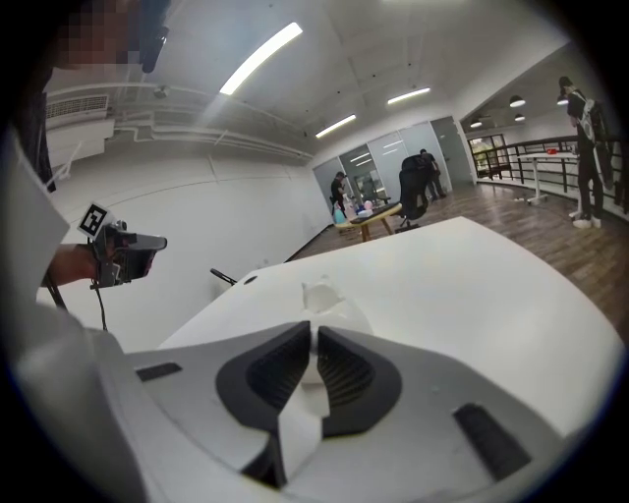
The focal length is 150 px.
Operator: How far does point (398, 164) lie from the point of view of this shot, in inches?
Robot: 156.8
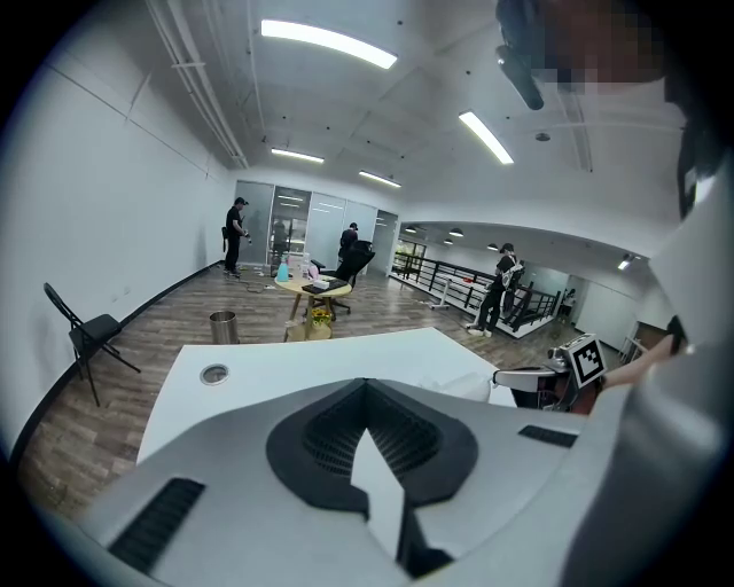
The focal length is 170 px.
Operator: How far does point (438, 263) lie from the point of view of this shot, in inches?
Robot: 183.9
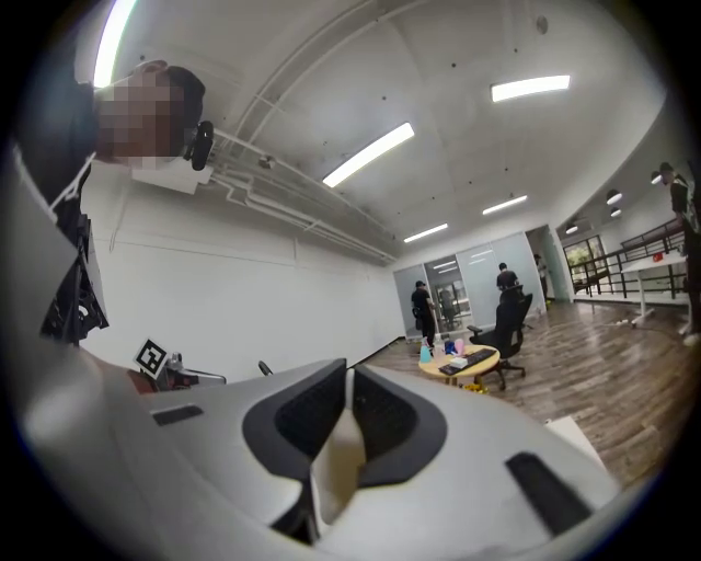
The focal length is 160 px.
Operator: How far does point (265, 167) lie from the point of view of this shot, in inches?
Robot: 59.5
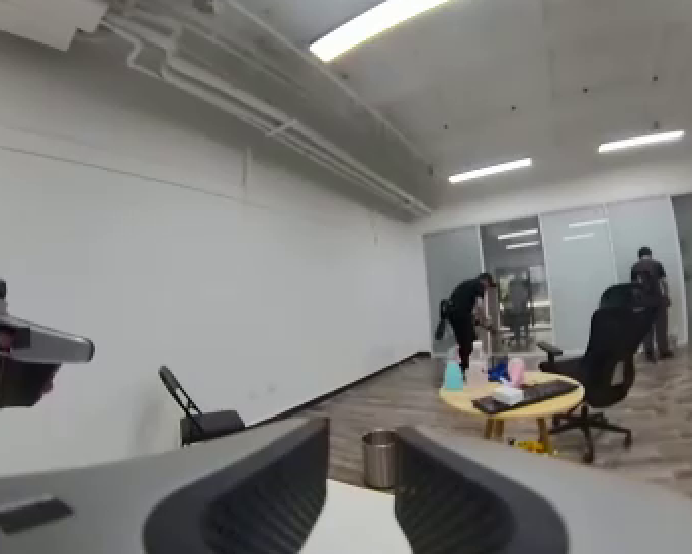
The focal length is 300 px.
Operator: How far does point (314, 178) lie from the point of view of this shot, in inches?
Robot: 146.9
